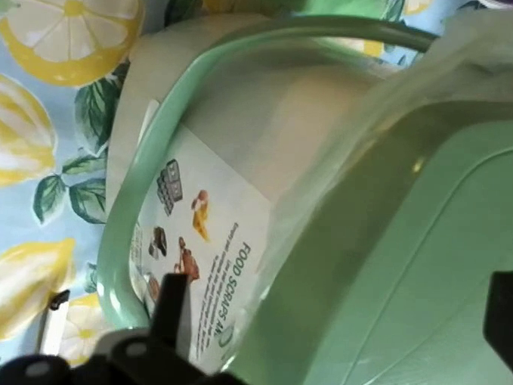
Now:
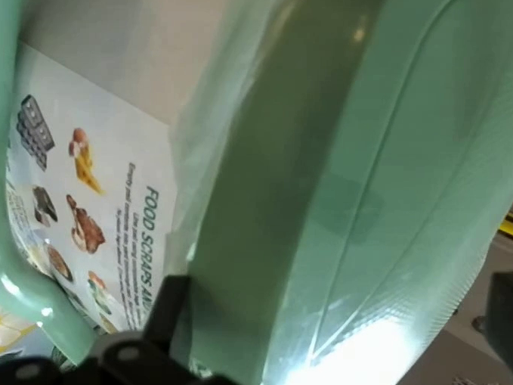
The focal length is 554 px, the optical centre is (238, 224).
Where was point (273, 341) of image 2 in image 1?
[308, 377]
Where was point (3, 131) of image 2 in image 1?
[148, 181]
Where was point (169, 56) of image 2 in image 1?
[284, 164]
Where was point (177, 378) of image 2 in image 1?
on the gripper
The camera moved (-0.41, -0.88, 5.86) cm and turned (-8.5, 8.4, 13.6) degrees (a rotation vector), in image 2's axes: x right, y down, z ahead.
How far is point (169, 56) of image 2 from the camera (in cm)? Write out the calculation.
Same point in image 1: (284, 164)
Lens distortion: small
With the camera's turn undone = (284, 164) rotated by (8.5, -8.4, -13.6) degrees = (178, 80)
Shift in y = 80 − 56 = 24 px
Pixels from centre = 80 − 224 = -144 px
Depth = (focal length × move down − pixels from centre × move ahead) / shift = (554 × (-0.88) − (-144) × 5.86) / 24 = (-487.52 − (-843.84)) / 24 = 356.32 / 24 = 14.8 cm
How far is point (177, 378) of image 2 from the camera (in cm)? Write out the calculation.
Same point in image 1: it moves with the camera, so can't triangulate
Depth ≈ 10.2 cm
